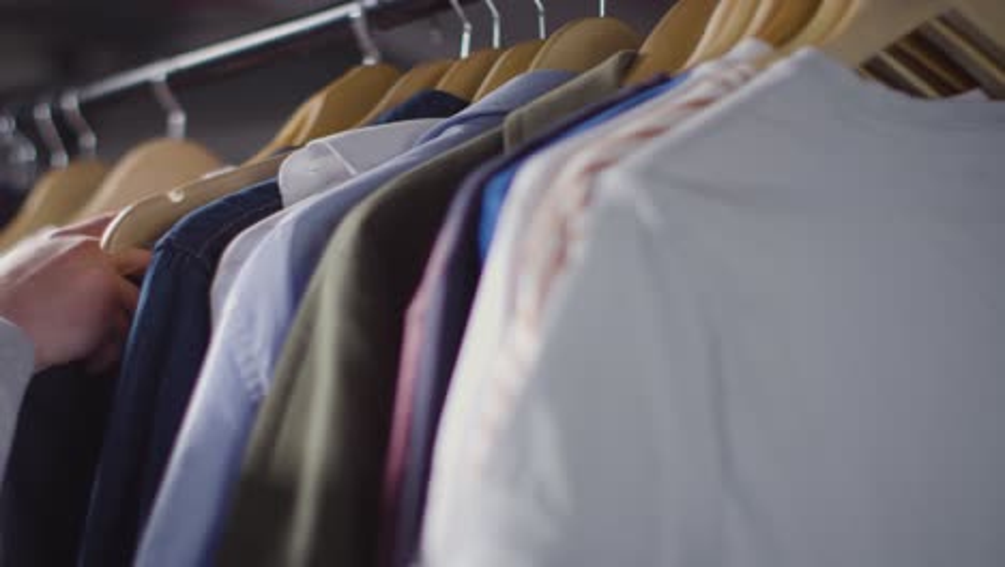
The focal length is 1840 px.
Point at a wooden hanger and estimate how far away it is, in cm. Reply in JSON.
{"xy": [181, 205], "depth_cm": 156.3}
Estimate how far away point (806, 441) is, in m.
1.229
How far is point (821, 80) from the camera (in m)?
1.267
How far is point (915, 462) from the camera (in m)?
1.298
